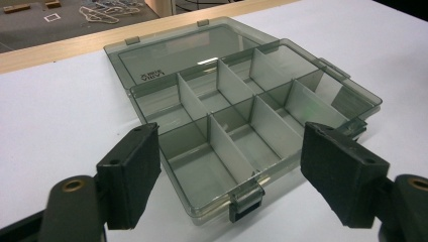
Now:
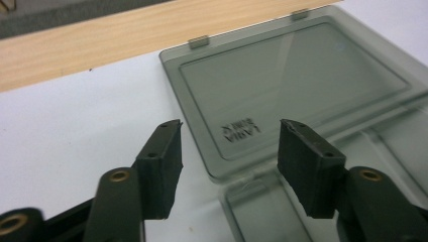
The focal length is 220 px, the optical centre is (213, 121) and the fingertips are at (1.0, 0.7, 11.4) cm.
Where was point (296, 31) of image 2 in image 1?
[200, 32]
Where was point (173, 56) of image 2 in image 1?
[114, 50]
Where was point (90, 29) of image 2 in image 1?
[57, 46]
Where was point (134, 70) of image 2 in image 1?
[86, 59]
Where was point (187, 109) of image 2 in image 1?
[120, 72]
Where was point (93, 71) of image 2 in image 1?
[56, 62]
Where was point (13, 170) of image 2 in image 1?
out of view
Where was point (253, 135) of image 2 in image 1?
[159, 76]
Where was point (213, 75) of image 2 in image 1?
[140, 55]
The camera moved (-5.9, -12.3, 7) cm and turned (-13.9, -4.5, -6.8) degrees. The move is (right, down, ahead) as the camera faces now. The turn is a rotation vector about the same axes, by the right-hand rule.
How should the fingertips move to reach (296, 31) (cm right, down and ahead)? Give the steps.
Same point in image 1: (200, 32)
Lens distortion: small
Corrected for the turn = (200, 32) rotated by (13.9, 4.5, 6.8) degrees = (232, -38)
Shift in y = -38 − 31 = -69 px
Pixels from centre = -38 − 121 = -159 px
Depth = (focal length × move down − pixels from centre × move ahead) ÷ shift = (220 × (-12.3) − (-159) × 7) ÷ (-69) = (-2706 − (-1113)) ÷ (-69) = -1593 ÷ (-69) = 23.1 cm
Right of the camera = (x − centre x) × depth ÷ focal length = (296 − 213) × 23.1 ÷ 220 = 8.7 cm
Down from the camera = (y − centre y) × depth ÷ focal length = (31 − 121) × 23.1 ÷ 220 = -9.4 cm
From the fingertips = (right, down, depth) − fingertips = (8.7, -9.4, 23.1) − (1.0, 0.7, 11.4) = (7.7, -10.1, 11.7) cm
If I closed now, would that point be between the fingertips? no
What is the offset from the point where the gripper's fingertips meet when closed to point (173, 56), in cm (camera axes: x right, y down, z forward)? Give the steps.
Same point in image 1: (114, 50)
Lens distortion: small
Corrected for the turn = (114, 50) rotated by (13.9, 4.5, 6.8) degrees = (137, -24)
Shift in y = -24 − 56 = -80 px
Pixels from centre = -24 − 121 = -145 px
Depth = (focal length × move down − pixels from centre × move ahead) ÷ shift = (220 × (-12.3) − (-145) × 7) ÷ (-80) = (-2706 − (-1015)) ÷ (-80) = -1691 ÷ (-80) = 21.1 cm
Right of the camera = (x − centre x) × depth ÷ focal length = (173 − 213) × 21.1 ÷ 220 = -3.8 cm
Down from the camera = (y − centre y) × depth ÷ focal length = (56 − 121) × 21.1 ÷ 220 = -6.2 cm
From the fingertips = (right, down, depth) − fingertips = (-3.8, -6.2, 21.1) − (1.0, 0.7, 11.4) = (-4.8, -6.9, 9.7) cm
If I closed now, would that point be between the fingertips? no
